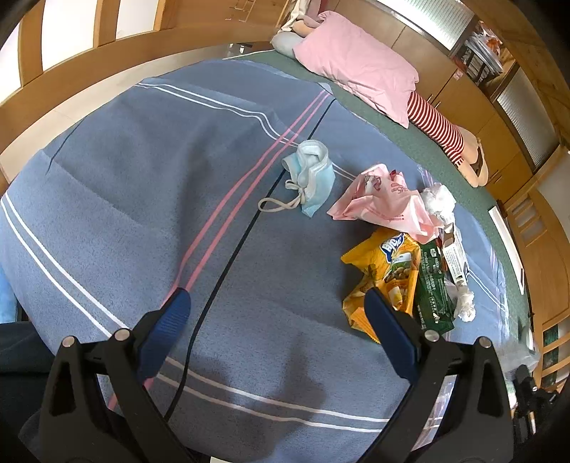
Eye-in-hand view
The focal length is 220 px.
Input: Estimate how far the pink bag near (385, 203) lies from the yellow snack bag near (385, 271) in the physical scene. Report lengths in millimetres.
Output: That's roughly 67 millimetres.
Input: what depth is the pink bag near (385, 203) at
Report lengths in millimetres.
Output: Its depth is about 192 millimetres.
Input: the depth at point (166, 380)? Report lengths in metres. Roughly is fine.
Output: Point (166, 380) sits about 0.12 metres away.
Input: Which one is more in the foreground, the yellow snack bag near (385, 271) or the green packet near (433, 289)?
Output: I'd say the yellow snack bag.
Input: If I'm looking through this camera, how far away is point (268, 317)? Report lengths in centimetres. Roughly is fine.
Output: It's 17 centimetres away.
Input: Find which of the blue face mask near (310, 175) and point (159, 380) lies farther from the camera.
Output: The farther one is the blue face mask near (310, 175).
